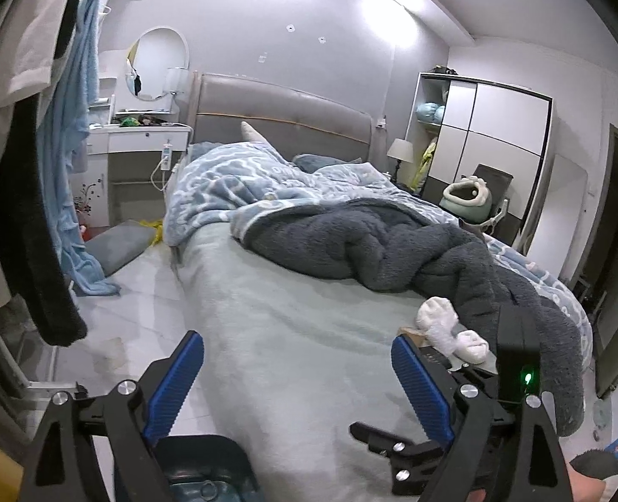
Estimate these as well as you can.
Determine whether the bed near (281,314) is positioned at a distance of less than 18 centimetres from the camera.
a: Yes
b: No
b
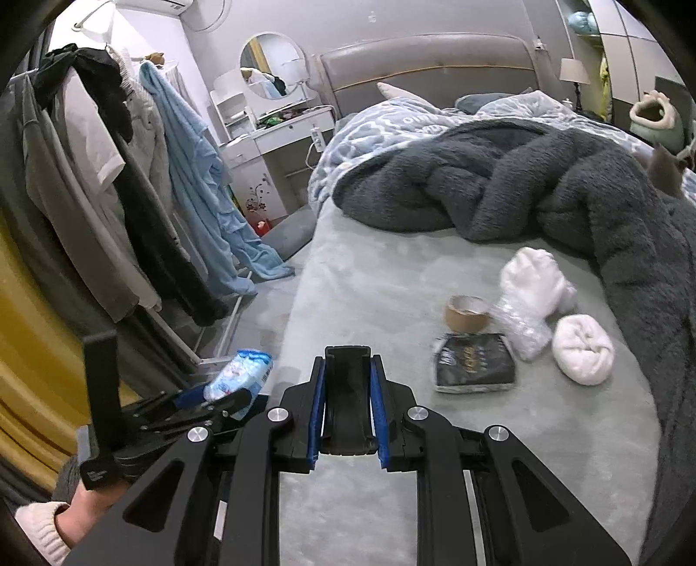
Determine whether the tape roll near (466,314) is positioned at a distance of less than 9.1 centimetres from the camera.
a: Yes
b: No
b
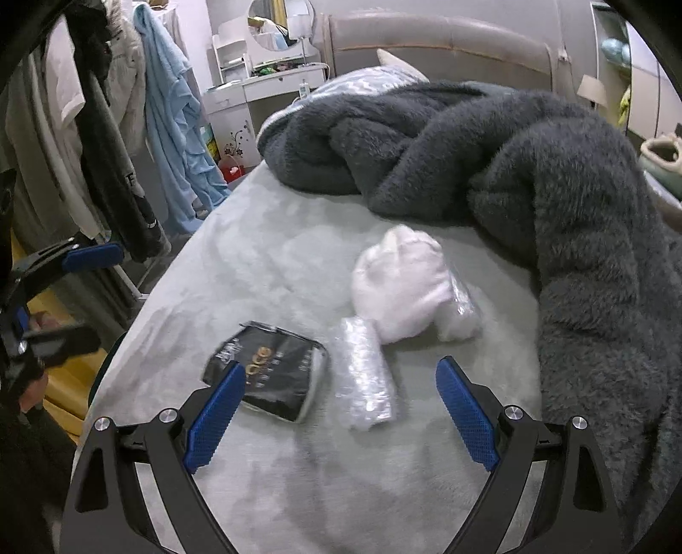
Determine whether pixel (504,145) is positioned at a distance of less than 10 centimetres from the camera.
a: No
b: Yes
a
